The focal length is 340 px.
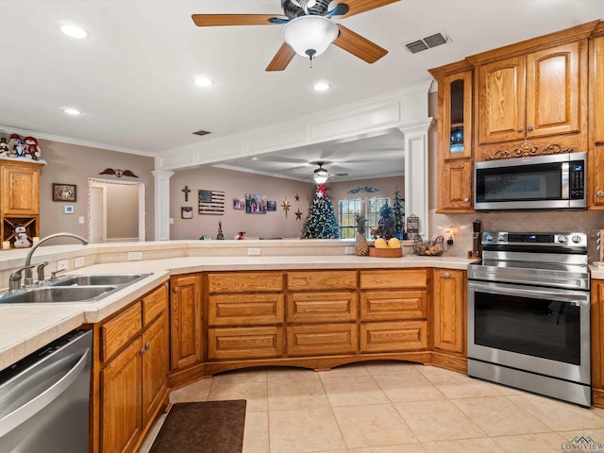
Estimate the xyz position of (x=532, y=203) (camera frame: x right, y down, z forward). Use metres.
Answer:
(1.77, -0.18, 2.62)

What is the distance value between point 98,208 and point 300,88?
6.21m

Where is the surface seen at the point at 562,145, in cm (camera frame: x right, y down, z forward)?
(194, -60, 254)

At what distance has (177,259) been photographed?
3082 mm

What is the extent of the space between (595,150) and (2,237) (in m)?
6.55

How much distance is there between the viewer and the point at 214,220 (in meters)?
7.66

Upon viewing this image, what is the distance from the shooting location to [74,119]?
15.0 feet

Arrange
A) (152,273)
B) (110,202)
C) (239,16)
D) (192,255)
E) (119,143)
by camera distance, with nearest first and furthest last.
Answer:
(239,16) < (152,273) < (192,255) < (119,143) < (110,202)

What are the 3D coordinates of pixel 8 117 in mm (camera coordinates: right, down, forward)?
(-3855, -1429, 4480)

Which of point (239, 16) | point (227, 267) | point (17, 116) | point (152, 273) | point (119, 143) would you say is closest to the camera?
point (239, 16)

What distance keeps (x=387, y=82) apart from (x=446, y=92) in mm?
593

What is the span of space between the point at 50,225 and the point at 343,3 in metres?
5.67

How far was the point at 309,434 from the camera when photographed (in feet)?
6.48

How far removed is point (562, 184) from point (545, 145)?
0.33 m

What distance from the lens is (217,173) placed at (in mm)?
7707

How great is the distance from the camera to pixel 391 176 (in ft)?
30.1

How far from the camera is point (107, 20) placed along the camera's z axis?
2389 millimetres

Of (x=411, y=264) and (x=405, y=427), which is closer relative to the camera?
(x=405, y=427)

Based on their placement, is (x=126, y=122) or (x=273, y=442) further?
(x=126, y=122)

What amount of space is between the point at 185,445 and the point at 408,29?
3.07 meters

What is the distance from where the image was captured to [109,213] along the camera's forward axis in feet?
26.6

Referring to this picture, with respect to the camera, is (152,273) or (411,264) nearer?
(152,273)

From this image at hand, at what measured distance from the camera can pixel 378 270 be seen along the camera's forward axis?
9.43 feet
